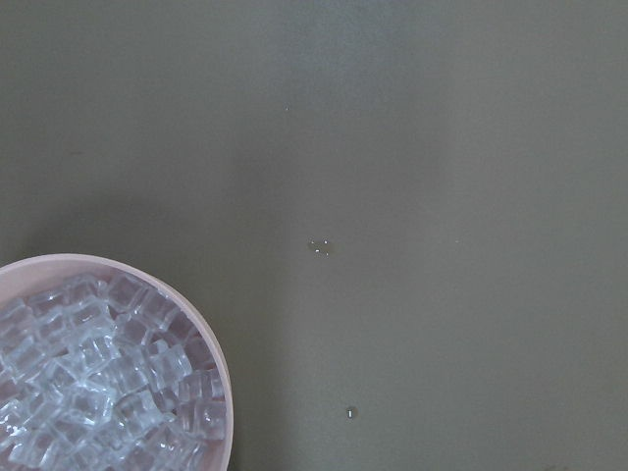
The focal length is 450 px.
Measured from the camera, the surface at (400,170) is 14.7 in away.
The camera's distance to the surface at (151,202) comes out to 14.6 in.
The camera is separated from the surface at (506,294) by 14.5 in.
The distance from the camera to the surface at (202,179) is 14.7 in.
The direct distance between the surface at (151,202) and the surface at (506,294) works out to 11.8 in.
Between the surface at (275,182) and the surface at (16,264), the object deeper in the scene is the surface at (275,182).
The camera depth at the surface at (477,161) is 14.7 in.
